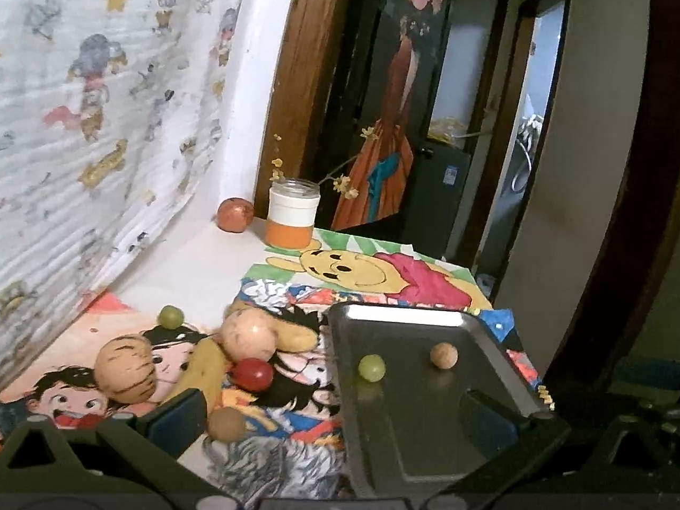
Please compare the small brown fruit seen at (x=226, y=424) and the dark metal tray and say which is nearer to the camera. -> small brown fruit
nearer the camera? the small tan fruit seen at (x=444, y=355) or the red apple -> small tan fruit
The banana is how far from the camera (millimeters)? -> 285
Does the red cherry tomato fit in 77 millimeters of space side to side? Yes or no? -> yes
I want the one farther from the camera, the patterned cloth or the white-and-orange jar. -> white-and-orange jar
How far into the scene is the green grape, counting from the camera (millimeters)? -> 364
